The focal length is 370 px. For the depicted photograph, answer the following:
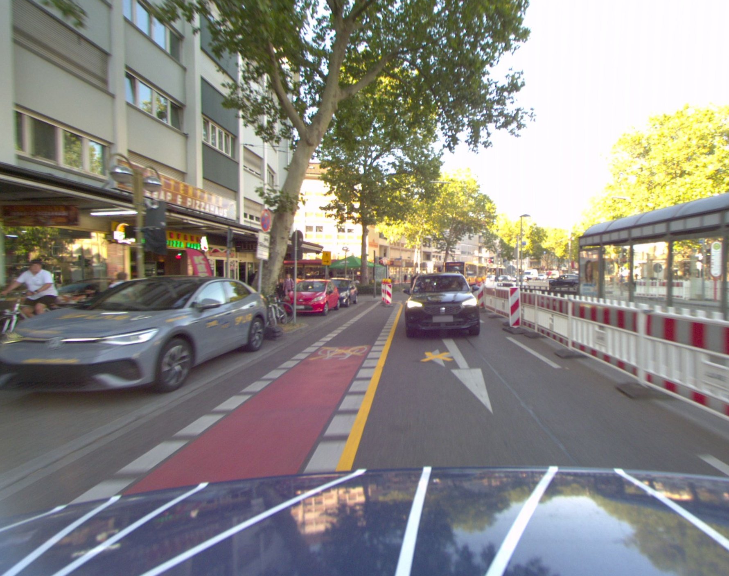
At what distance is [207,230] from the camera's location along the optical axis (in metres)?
16.4

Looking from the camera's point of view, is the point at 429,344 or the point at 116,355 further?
the point at 429,344

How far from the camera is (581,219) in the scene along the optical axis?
219 feet

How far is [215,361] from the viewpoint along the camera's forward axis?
6.90 meters

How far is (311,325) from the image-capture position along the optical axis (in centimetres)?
1370

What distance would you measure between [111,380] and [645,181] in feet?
162

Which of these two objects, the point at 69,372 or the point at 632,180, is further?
the point at 632,180

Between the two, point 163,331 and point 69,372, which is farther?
point 163,331

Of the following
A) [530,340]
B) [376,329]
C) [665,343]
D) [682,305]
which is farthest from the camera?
[682,305]

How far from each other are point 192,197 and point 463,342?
1048cm

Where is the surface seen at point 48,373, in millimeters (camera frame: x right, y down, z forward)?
(-3524, 973, 5015)

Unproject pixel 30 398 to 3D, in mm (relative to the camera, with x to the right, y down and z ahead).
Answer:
(-3648, 1228, 4940)

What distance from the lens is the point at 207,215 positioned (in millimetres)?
14725

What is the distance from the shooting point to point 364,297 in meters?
27.4

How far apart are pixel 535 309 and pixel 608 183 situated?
47.1 meters

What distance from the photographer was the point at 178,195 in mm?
13112

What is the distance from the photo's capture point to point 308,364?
7.68 meters

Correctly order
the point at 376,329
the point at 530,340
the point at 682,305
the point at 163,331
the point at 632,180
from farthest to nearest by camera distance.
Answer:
the point at 632,180
the point at 682,305
the point at 376,329
the point at 530,340
the point at 163,331

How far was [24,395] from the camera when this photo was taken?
517cm

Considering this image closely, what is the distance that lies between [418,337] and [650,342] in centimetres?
554

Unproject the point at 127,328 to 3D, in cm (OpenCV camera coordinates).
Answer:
(-306, 53, 561)

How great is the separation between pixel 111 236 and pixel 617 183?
169 ft

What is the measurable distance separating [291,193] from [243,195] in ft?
35.7
